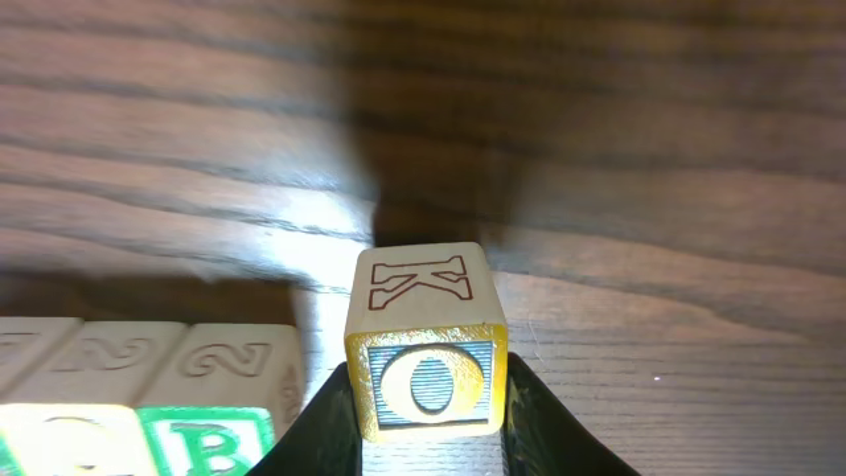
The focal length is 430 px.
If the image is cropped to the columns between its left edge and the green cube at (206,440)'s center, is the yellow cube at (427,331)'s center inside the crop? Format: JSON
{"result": "no"}
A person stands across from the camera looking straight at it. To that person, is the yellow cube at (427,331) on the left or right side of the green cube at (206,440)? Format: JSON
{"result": "left"}
